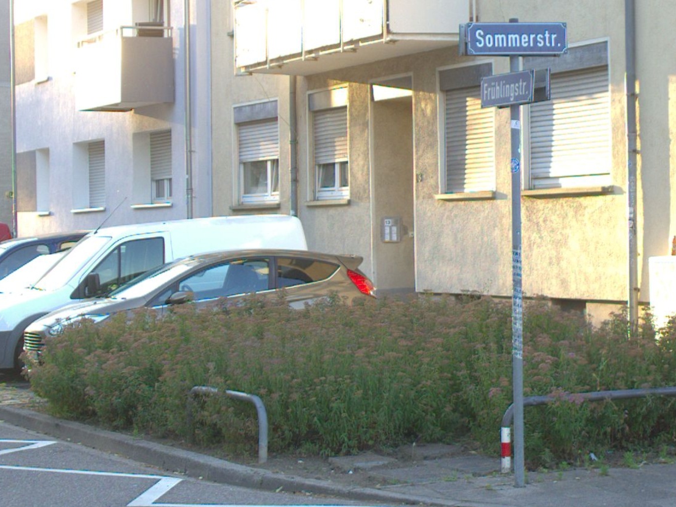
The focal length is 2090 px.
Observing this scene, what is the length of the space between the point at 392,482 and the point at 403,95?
50.2 ft

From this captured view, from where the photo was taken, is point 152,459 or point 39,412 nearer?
point 152,459

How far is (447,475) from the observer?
44.6 ft

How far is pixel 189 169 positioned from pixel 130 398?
20.3m

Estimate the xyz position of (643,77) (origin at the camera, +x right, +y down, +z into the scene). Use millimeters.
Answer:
(3285, -1874, 22416)

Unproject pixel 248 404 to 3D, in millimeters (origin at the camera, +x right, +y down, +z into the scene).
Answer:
(-652, 1087, 15182)

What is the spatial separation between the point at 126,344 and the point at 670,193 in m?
6.23

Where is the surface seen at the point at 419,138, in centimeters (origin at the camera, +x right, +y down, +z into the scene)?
(113, -158, 2875)

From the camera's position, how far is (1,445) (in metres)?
16.5

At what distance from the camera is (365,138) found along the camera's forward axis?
29.6 metres

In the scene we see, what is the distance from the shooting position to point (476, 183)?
86.7 feet

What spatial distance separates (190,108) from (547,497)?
2387 cm

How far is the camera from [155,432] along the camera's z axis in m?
16.3

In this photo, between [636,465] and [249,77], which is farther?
[249,77]

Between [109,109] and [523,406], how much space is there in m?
27.3

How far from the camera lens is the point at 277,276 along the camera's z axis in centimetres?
2312

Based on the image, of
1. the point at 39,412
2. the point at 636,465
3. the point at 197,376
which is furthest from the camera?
the point at 39,412

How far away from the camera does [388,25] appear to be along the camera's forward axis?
25.7m

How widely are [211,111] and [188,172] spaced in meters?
2.60

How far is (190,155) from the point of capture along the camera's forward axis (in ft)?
118

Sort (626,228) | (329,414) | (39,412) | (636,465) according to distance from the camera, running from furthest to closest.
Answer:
1. (626,228)
2. (39,412)
3. (329,414)
4. (636,465)

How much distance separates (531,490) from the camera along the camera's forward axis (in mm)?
13052

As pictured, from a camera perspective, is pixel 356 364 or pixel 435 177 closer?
pixel 356 364
